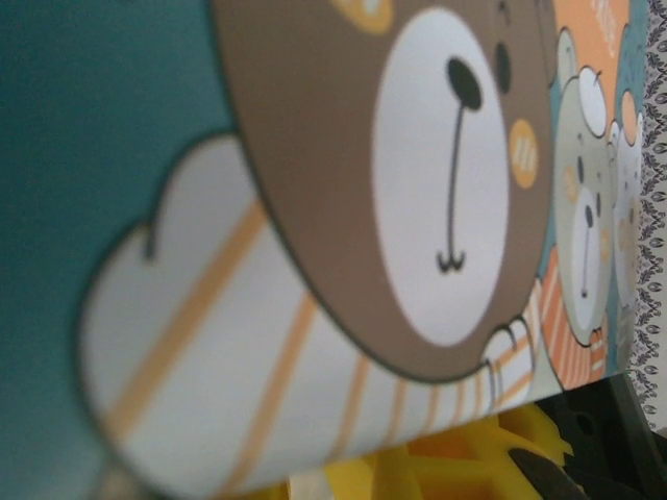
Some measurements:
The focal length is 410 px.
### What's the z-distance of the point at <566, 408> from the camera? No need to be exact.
120 mm

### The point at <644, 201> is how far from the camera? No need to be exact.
523 mm

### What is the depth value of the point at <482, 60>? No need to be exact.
65 mm

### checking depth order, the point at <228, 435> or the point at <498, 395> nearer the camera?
the point at <228, 435>

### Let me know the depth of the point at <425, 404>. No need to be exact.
60 mm

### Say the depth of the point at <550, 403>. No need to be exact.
119 mm

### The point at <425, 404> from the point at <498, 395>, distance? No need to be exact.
19 mm

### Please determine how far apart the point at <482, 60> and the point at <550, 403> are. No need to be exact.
101 mm

